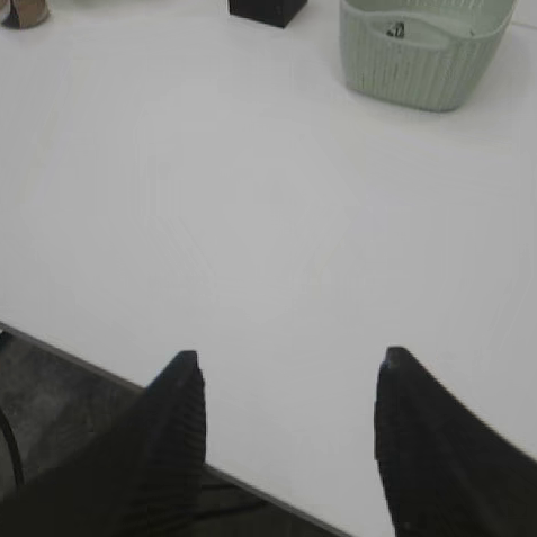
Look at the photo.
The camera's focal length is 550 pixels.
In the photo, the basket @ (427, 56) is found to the right of the gripper.
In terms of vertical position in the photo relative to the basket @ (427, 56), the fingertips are further down.
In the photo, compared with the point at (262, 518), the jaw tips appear higher.
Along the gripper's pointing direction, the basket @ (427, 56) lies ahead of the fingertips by 40.7 centimeters.
